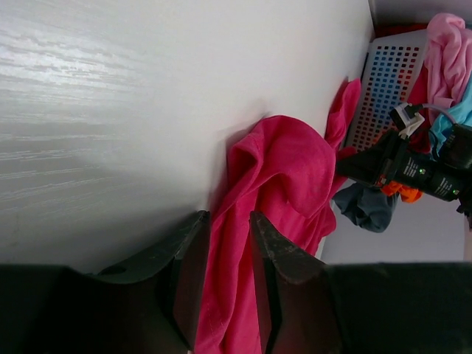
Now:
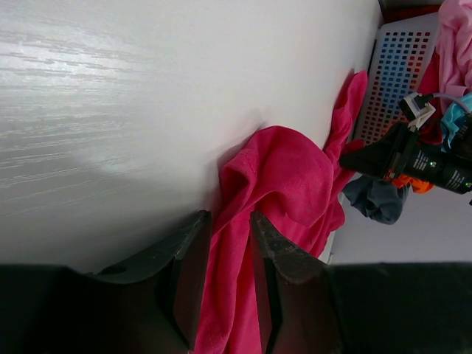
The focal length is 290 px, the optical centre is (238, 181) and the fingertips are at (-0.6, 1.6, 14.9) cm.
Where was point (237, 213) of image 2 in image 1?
[242, 194]
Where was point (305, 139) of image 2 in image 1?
[309, 128]
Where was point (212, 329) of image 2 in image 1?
[212, 314]
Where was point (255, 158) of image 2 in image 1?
[262, 142]
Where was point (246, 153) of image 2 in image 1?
[253, 135]
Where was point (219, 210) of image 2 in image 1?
[225, 192]
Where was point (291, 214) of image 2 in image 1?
[294, 201]
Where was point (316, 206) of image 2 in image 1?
[318, 194]
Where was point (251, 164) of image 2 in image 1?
[259, 146]
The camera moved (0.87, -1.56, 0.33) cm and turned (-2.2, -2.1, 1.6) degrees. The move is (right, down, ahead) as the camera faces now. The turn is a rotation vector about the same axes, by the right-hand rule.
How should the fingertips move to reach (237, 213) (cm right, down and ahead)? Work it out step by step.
In image 1: (242, 194)
Lens distortion: small
Corrected for the turn = (242, 194) rotated by (2.2, 2.1, -1.6) degrees = (253, 183)
Parallax in y = 183 - 213 = -30 px
Pixels from centre = 183 - 181 = 2 px
Depth = (focal length × move down - pixels from centre × move ahead) / parallax = (290 × (-1.56) - 2 × 0.33) / (-30) = (-452.4 - 0.66) / (-30) = -453.06 / (-30) = 15.1 cm
Right of the camera = (x - centre x) × depth / focal length = (237 - 238) × 15.1 / 290 = -0.1 cm
Down from the camera = (y - centre y) × depth / focal length = (213 - 181) × 15.1 / 290 = 1.7 cm
From the fingertips = (right, down, depth) - fingertips = (-0.1, 1.7, 15.1) - (-0.6, 1.6, 14.9) = (0.5, 0.1, 0.2) cm
Would the fingertips close on that exact spot? yes
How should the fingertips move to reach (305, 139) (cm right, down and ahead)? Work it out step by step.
In image 1: (309, 128)
Lens distortion: small
Corrected for the turn = (309, 128) rotated by (2.2, 2.1, -1.6) degrees = (319, 114)
Parallax in y = 114 - 139 = -25 px
Pixels from centre = 114 - 181 = -67 px
Depth = (focal length × move down - pixels from centre × move ahead) / parallax = (290 × (-1.56) - (-67) × 0.33) / (-25) = (-452.4 - (-22.11)) / (-25) = -430.29 / (-25) = 17.2 cm
Right of the camera = (x - centre x) × depth / focal length = (305 - 238) × 17.2 / 290 = 4.0 cm
Down from the camera = (y - centre y) × depth / focal length = (139 - 181) × 17.2 / 290 = -2.5 cm
From the fingertips = (right, down, depth) - fingertips = (4.0, -2.5, 17.2) - (-0.6, 1.6, 14.9) = (4.6, -4.1, 2.3) cm
Would the fingertips close on that exact spot? no
